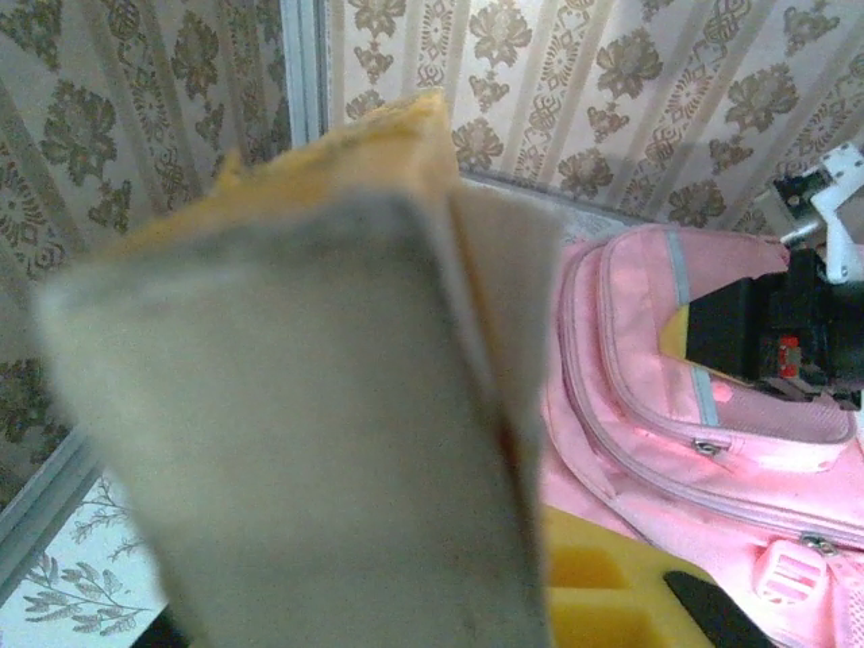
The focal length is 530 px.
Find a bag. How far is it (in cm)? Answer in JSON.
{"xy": [726, 475], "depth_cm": 31.9}
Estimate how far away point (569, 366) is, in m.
0.38
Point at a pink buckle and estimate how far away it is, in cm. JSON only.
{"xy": [790, 570], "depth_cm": 30.6}
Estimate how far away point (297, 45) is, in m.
0.59
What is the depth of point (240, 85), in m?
0.54
